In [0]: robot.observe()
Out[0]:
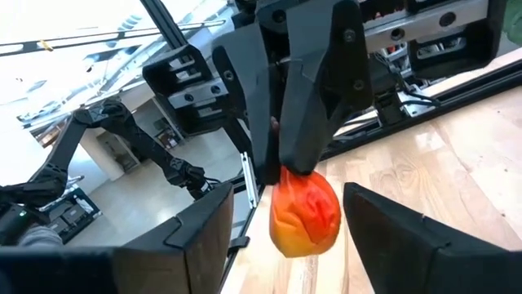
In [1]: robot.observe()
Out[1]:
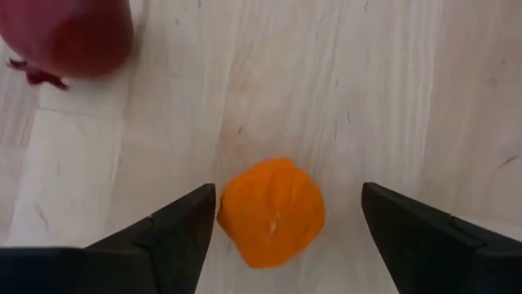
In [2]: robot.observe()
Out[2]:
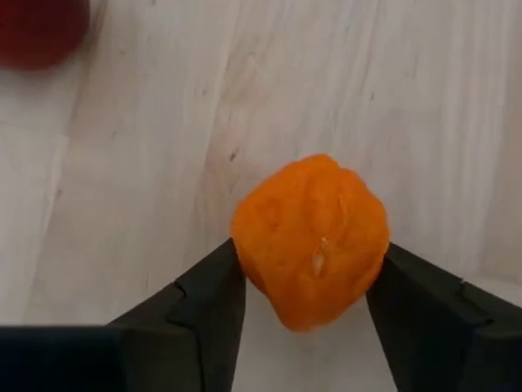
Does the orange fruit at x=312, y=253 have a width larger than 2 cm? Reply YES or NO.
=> YES
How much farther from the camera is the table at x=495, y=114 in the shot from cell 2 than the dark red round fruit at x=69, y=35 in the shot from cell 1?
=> 2.8 cm
